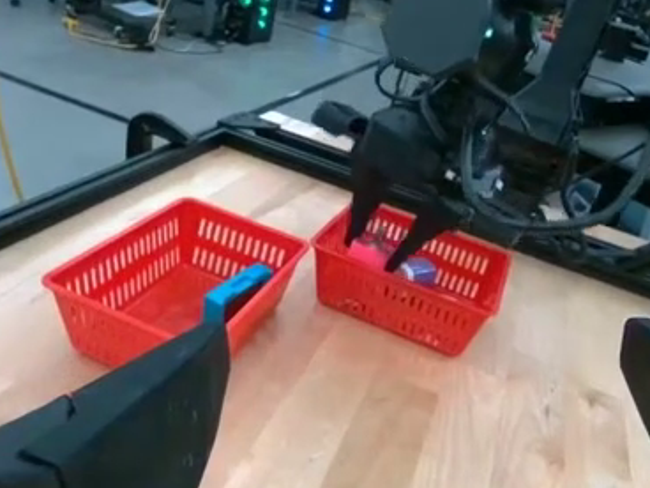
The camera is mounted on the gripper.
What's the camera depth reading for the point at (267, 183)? Maybe 25.8 inches.
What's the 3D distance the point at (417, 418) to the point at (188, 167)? It's about 15.6 inches.
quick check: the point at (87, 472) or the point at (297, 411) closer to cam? The point at (87, 472).
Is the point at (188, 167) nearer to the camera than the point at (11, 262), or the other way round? The point at (11, 262), by the look of it.
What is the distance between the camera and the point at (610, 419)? About 16.3 inches from the camera.
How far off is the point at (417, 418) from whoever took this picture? Around 15.1 inches.
